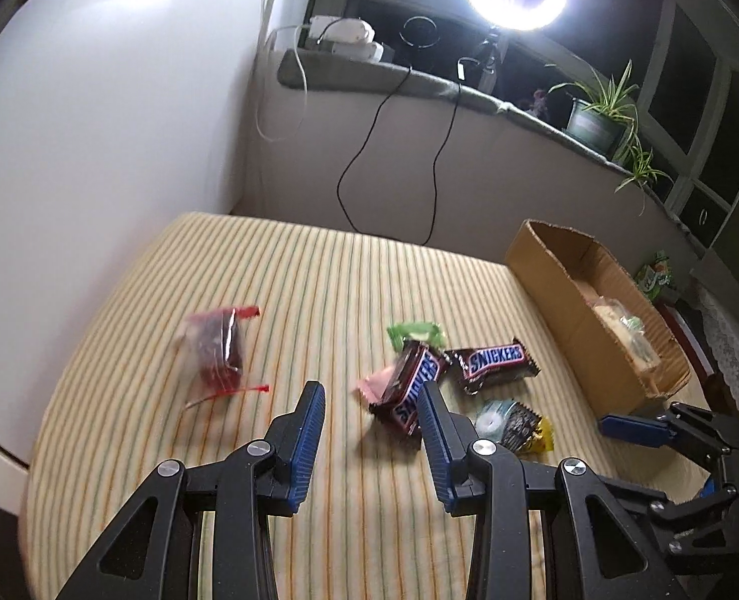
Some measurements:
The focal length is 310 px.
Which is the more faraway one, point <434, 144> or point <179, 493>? point <434, 144>
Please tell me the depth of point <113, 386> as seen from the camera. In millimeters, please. 143 mm
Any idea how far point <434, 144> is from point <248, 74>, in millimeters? 372 mm
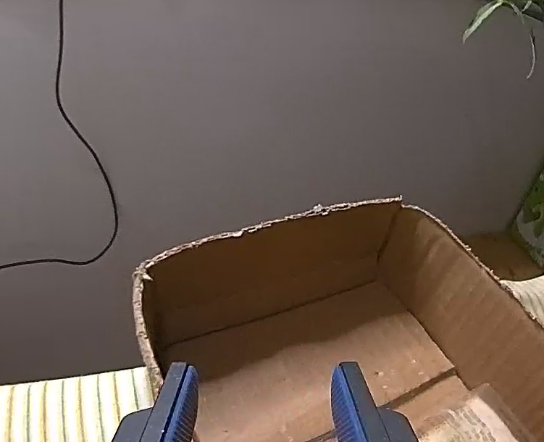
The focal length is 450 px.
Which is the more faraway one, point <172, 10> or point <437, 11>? point <437, 11>
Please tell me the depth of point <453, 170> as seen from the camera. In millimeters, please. 657 mm
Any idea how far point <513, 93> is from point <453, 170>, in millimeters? 163 mm
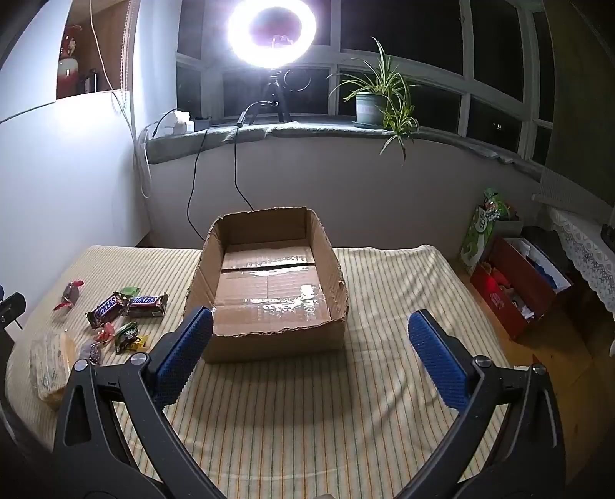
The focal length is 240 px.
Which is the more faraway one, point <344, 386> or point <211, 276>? point <211, 276>
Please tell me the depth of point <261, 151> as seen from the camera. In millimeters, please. 618 mm
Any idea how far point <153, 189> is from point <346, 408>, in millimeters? 803 mm
